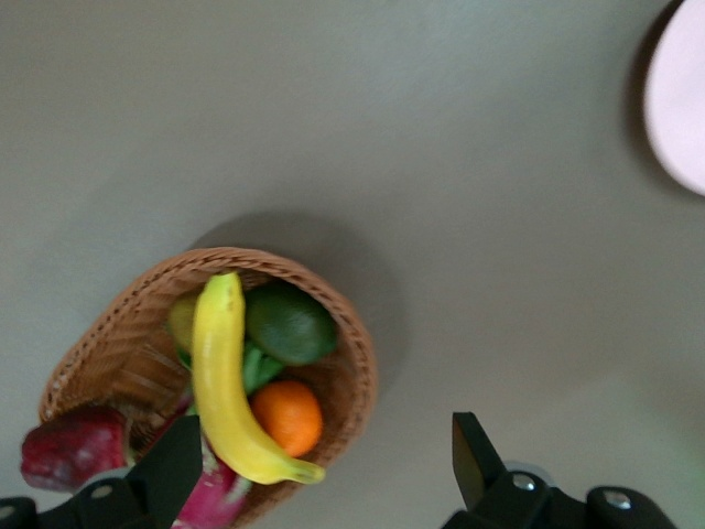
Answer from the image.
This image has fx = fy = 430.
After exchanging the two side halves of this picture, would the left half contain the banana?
no

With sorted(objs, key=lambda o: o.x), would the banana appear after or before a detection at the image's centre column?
before

